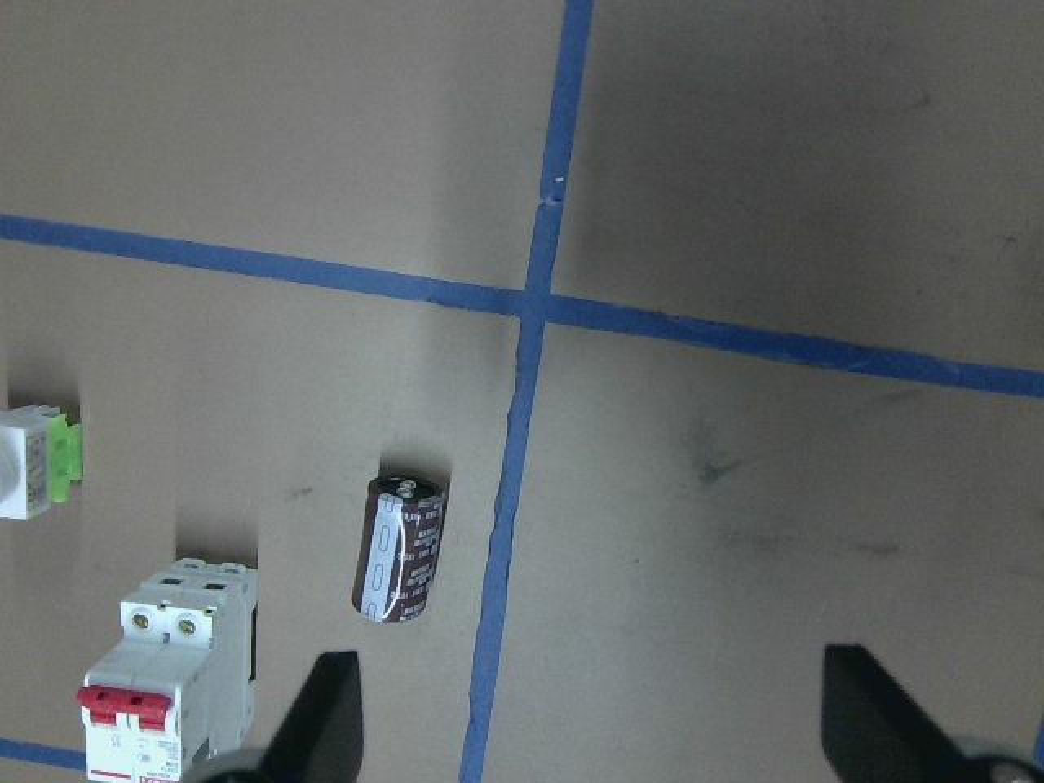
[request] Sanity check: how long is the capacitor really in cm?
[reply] Approx. 5.5 centimetres.
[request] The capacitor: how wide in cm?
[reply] Approx. 2.9 centimetres.
